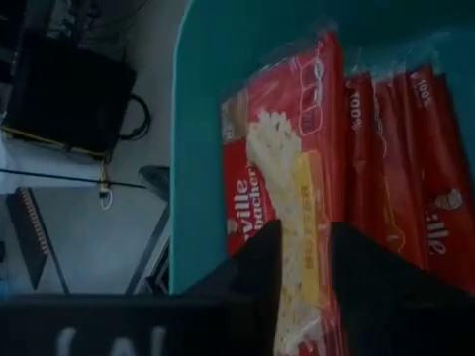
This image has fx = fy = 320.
<question>Is the red bag at pixel <405, 240> located at a straight-line distance greater than 5 inches from the gripper's fingertips?
A. No
B. Yes</question>
<answer>A.</answer>
<question>Vertical direction only, in the image: which way is the red bag at pixel <405, 240> from the popcorn bag at pixel <284, 122>, up or down?
A. down
B. up</question>
<answer>A.</answer>
<question>in this photo, which way does the popcorn bag at pixel <284, 122> have to slide to end up at the red bag at pixel <405, 240>: right or left?
A. right
B. left</question>
<answer>A.</answer>
<question>Would going 1 inch forward leave the gripper's fingertips short of the popcorn bag at pixel <284, 122>?
A. No
B. Yes</question>
<answer>B.</answer>
